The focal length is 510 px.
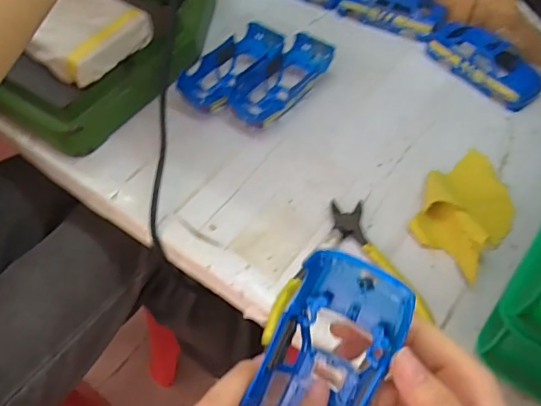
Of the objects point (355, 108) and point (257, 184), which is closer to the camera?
point (257, 184)

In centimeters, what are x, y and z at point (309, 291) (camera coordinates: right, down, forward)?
(1.9, 4.3, 24.8)

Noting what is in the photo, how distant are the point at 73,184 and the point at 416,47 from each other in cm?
40.8

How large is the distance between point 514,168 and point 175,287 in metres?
0.40

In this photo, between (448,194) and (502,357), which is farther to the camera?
(448,194)

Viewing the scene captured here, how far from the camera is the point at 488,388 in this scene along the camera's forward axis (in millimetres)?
223

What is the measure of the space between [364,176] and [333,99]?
108 millimetres

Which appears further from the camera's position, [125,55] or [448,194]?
[125,55]

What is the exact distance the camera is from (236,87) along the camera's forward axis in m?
0.52

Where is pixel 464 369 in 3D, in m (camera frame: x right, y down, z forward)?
(0.088, 0.075, 0.229)

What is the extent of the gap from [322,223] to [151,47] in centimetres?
26.7

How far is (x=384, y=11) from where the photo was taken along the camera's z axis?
1.982ft

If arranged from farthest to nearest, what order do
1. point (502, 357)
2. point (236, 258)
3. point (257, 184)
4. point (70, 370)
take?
point (70, 370), point (257, 184), point (236, 258), point (502, 357)

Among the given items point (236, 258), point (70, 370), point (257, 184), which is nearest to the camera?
point (236, 258)

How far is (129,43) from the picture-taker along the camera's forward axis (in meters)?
0.52

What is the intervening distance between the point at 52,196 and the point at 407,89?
16.99 inches

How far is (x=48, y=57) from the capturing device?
0.51 m

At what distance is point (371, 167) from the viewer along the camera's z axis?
0.49m

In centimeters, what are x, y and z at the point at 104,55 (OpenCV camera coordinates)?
(-16.4, -14.5, 50.2)

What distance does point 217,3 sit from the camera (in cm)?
65.8

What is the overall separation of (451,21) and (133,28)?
1.195 feet

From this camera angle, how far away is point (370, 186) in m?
0.48

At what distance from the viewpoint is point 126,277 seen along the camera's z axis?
1.832ft
